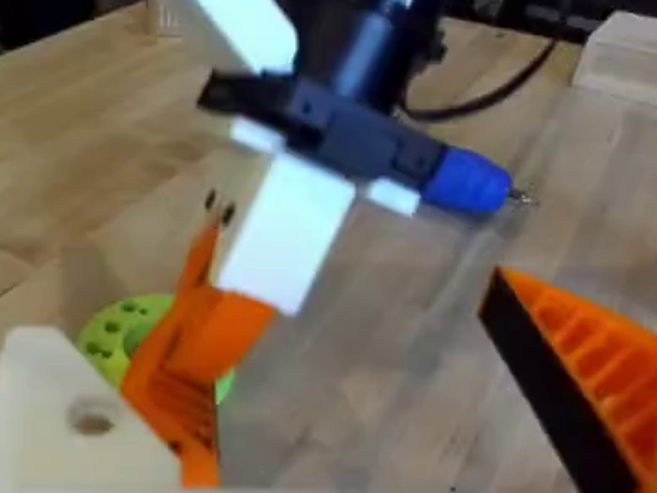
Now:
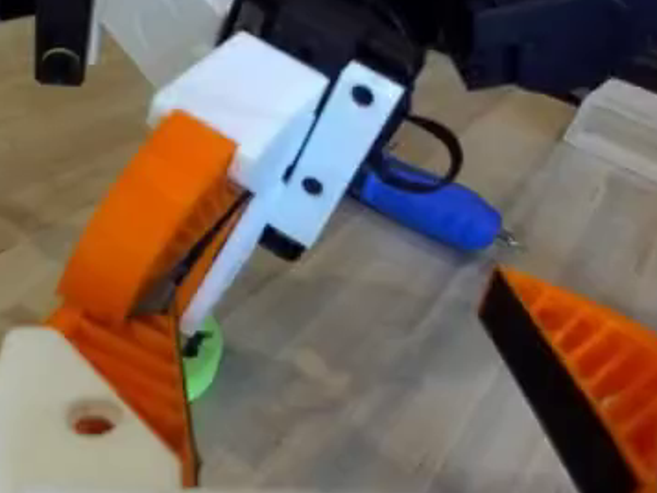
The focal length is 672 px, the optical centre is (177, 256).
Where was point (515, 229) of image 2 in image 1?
[529, 184]
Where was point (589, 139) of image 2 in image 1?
[600, 78]
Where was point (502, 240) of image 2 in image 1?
[514, 199]
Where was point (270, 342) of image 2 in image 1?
[286, 339]
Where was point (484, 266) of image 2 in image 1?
[500, 228]
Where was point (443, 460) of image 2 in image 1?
[475, 435]
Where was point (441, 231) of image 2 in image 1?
[451, 200]
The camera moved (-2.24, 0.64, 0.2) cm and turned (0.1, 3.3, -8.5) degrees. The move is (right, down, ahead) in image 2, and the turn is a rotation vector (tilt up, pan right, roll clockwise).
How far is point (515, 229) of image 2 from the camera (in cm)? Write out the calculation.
Same point in image 1: (529, 184)
Lens distortion: small
With the camera's turn undone = (529, 184) rotated by (-0.1, -3.3, 8.5) degrees = (488, 236)
Disparity in x = 488 − 515 = -27 px
Pixels from centre = 488 − 177 = 311 px
Depth = (focal length × move right − pixels from centre × move ahead) / disparity = (672 × (-2.24) − 311 × 0.2) / (-27) = (-1505.28 − 62.2) / (-27) = -1567.48 / (-27) = 58.1 cm
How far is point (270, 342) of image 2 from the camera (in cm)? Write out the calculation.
Same point in image 1: (286, 339)
Lens distortion: small
With the camera's turn undone = (286, 339) rotated by (-0.1, -3.3, 8.5) degrees = (233, 352)
Disparity in x = 233 − 270 = -37 px
Pixels from centre = 233 − 177 = 56 px
Depth = (focal length × move right − pixels from centre × move ahead) / disparity = (672 × (-2.24) − 56 × 0.2) / (-37) = (-1505.28 − 11.2) / (-37) = -1516.48 / (-37) = 41.0 cm
